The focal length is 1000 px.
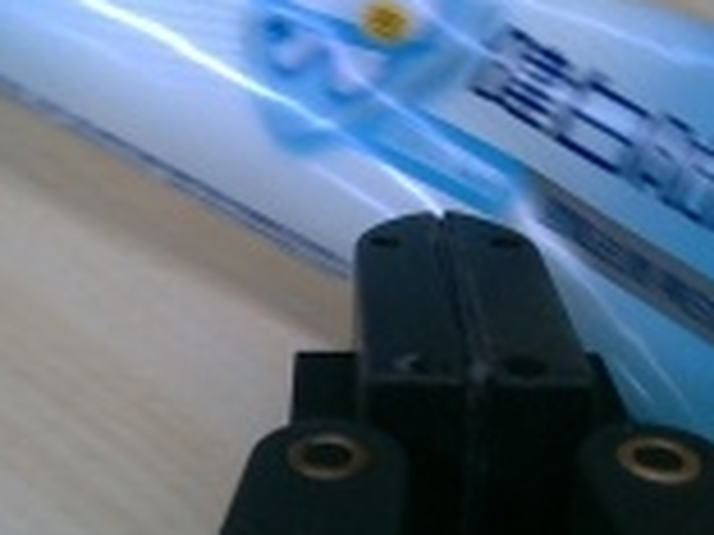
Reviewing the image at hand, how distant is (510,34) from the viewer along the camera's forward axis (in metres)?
0.115

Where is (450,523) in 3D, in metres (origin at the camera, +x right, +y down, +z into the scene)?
(0.007, 0.020, 0.078)

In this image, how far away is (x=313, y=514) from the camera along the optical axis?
6.5cm

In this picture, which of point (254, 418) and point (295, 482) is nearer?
point (295, 482)

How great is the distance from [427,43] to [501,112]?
2.3cm

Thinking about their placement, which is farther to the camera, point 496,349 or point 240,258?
point 240,258

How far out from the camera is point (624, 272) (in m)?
0.091

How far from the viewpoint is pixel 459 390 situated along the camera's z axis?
0.076m

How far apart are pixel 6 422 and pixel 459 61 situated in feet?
0.232

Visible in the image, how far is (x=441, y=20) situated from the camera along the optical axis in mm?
116

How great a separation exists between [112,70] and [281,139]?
0.024 metres

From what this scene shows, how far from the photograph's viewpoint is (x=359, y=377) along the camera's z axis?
78 mm

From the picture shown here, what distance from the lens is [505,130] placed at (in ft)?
0.311

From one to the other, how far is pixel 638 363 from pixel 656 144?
3.1 cm

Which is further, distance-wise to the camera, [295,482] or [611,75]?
[611,75]

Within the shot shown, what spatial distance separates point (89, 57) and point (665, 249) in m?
0.071

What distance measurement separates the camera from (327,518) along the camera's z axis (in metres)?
0.065

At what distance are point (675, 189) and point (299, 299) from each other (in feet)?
0.155

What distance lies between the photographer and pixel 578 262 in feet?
0.302

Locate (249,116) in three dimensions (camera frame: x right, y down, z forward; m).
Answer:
(-0.013, -0.018, 0.118)

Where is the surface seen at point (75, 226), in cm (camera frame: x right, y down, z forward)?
(-3.8, -0.6, 13.5)
